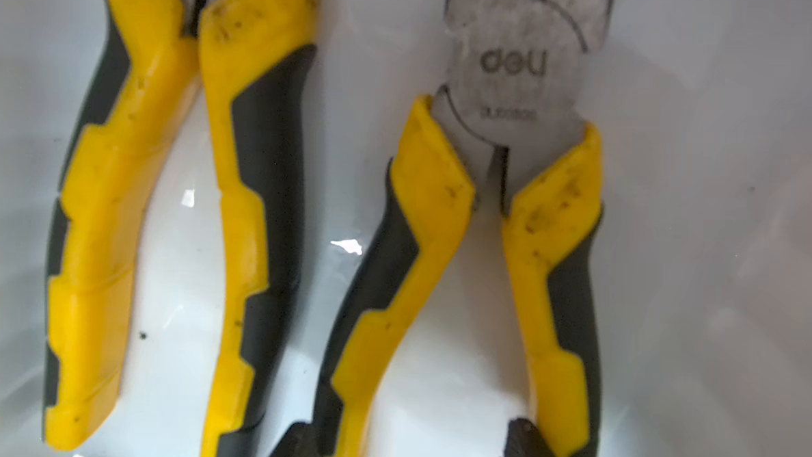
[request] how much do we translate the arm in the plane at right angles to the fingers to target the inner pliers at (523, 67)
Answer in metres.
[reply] Roughly 0.015 meters right and 0.072 meters up.
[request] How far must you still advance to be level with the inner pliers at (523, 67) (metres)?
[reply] Approx. 0.006 meters.
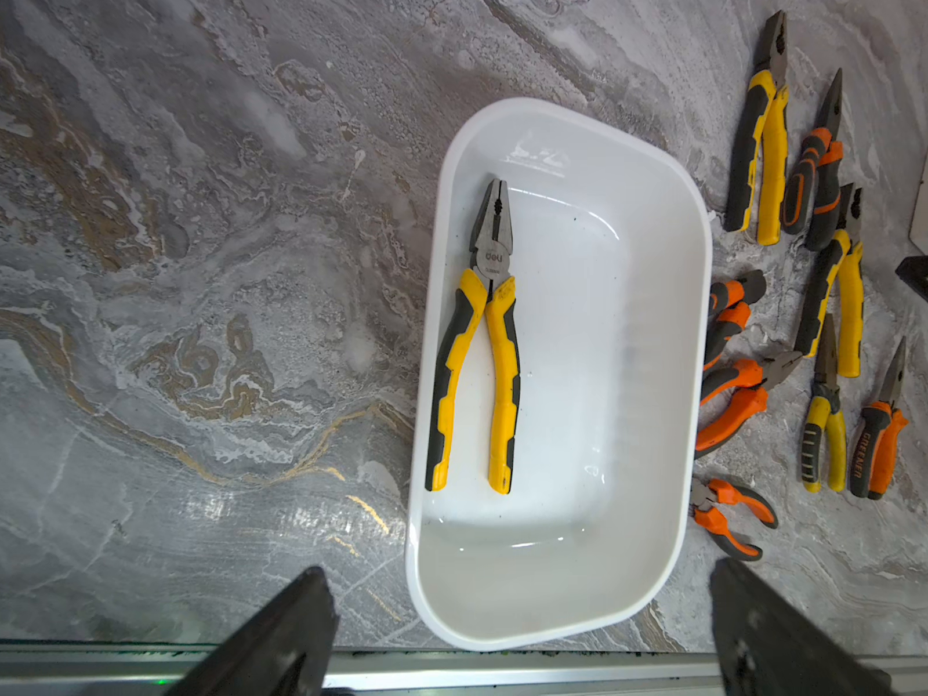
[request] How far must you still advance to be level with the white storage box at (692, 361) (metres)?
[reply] Approx. 0.139 meters.
